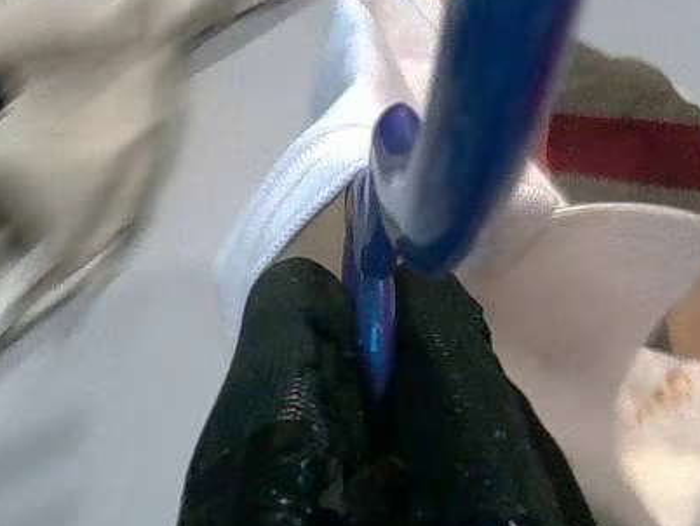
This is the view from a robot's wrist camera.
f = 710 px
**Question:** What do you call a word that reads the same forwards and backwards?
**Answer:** A palindrome

**Question:** Depth reading at the point seen at (511, 4)? Give it in cm. Roughly is fine.
**Answer:** roughly 6 cm

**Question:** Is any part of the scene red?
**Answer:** Yes, there is a red band near the right edge.

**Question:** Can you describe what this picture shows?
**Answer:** Two dark gripper fingers are closed around a shiny blue, curved object in front of white and beige fabric-like items on a pale surface.

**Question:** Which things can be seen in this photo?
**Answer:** There are two dark gripper fingers, a glossy blue curved object, white and beige fabric-like material, a red stripe and a pale surface.

